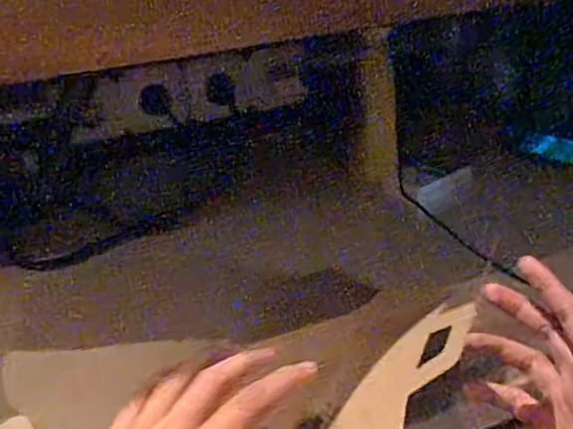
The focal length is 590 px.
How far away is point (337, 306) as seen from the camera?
2.196ft

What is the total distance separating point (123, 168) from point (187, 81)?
0.127 meters

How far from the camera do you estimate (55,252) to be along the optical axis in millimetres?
670

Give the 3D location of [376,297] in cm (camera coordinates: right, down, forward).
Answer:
(9.9, 9.2, 64.6)

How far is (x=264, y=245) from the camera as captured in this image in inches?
27.70

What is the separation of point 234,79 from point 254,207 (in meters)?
0.152

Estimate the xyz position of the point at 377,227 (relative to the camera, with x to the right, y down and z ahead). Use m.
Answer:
(0.101, 0.015, 0.651)

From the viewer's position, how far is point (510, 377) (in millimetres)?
397

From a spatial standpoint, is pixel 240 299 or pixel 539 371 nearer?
pixel 539 371

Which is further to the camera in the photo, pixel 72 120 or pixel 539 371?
pixel 72 120

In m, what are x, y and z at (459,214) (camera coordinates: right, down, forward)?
(0.173, 0.000, 0.588)

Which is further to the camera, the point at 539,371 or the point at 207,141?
the point at 207,141

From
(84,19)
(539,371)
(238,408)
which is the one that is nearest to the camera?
(238,408)

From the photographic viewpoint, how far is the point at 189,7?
0.662 m

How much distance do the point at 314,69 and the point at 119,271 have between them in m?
0.328

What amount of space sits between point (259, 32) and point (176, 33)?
0.095 metres

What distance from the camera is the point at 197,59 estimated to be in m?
0.687

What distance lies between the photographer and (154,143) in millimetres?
697

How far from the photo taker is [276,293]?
70.1 centimetres

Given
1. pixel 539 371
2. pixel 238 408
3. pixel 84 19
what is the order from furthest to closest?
pixel 84 19 > pixel 539 371 > pixel 238 408

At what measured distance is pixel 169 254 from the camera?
2.318 feet

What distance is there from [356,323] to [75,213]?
1.141 ft

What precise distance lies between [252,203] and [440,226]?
0.224m
